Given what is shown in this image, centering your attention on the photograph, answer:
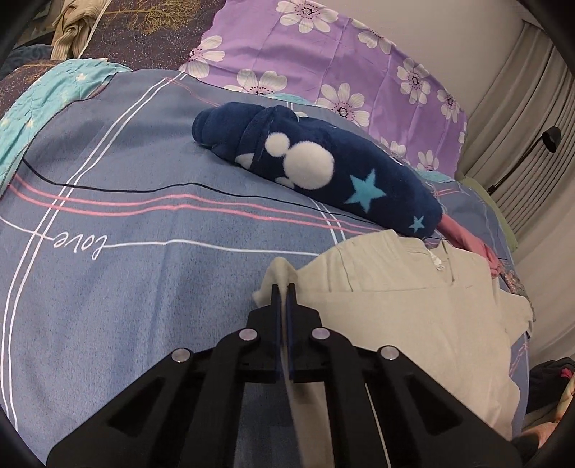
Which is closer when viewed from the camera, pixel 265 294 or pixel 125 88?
pixel 265 294

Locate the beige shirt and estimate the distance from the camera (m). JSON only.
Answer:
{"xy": [413, 317], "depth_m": 0.172}

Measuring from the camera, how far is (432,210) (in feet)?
0.881

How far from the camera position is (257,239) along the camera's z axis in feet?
0.601

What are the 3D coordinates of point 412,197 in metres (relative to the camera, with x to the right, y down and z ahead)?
(0.175, -0.050, 0.262)

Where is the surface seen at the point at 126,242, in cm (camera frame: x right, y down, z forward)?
(-12.6, 0.6, 14.4)

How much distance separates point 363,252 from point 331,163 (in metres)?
0.114

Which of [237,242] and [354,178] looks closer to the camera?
[237,242]

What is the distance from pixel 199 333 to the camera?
4.75 inches

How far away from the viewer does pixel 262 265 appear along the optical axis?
0.553ft

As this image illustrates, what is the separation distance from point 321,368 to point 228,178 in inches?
8.76

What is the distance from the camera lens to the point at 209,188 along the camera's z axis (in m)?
0.209

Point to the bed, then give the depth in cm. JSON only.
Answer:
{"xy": [126, 288], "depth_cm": 12.3}

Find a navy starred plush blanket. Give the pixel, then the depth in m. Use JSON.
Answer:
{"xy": [323, 173], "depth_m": 0.257}

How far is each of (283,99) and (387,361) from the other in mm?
660

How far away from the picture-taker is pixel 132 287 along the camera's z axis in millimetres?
124

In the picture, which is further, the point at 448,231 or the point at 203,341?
the point at 448,231

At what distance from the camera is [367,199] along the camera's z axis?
0.267 metres

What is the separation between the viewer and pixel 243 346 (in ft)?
0.238

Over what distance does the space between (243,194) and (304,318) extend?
0.163 meters
